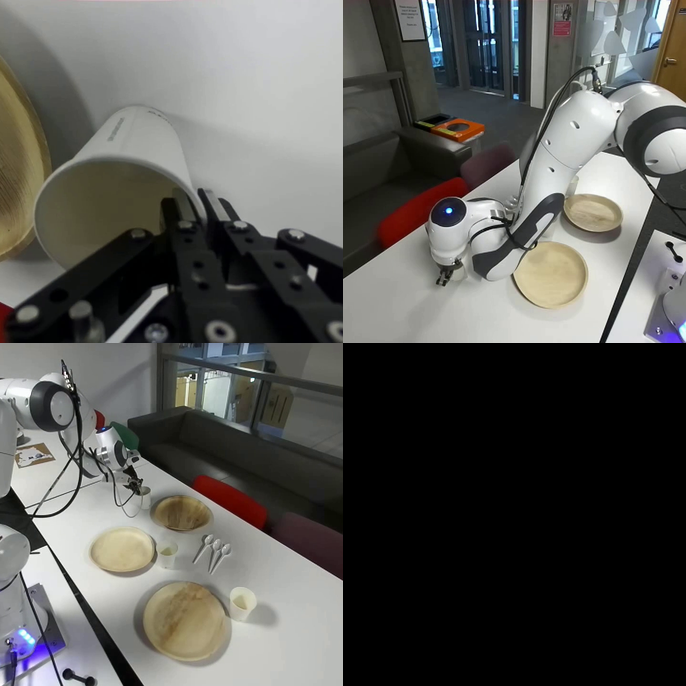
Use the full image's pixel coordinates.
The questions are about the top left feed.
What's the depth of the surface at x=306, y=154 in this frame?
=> Approximately 21.7 centimeters.
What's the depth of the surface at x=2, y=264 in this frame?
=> Approximately 33.4 centimeters.
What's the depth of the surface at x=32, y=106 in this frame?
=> Approximately 22.1 centimeters.
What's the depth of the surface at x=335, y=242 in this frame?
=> Approximately 25.2 centimeters.
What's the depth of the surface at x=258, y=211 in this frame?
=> Approximately 24.6 centimeters.
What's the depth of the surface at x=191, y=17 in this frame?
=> Approximately 17.9 centimeters.
